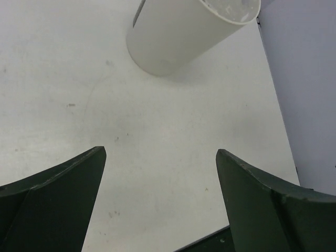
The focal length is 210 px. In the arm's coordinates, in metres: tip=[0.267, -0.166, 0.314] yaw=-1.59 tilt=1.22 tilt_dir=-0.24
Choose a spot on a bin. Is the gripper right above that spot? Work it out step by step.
Bin: at (178, 36)
Going straight down, the gripper lands at: (86, 173)
Error right in the image ≈ 0.098 m
Error up in the image ≈ 0.230 m
Image right, in the arm's axes = (cos(yaw), sin(yaw)) = (cos(-1.59), sin(-1.59)) = (-0.019, -1.000)
Image up, in the arm's axes = (-sin(yaw), cos(yaw)) = (1.000, -0.019)
Move = error right × image right + error up × image up = 0.098 × (-0.019, -1.000) + 0.230 × (1.000, -0.019) = (0.228, -0.102) m
Goal = tip + move = (0.267, -0.166) + (0.228, -0.102) = (0.495, -0.268) m
Distance to move = √(0.228² + (-0.102)²) = 0.250 m
Lined up (within 0.02 m)? 0.250 ≥ 0.02, so no
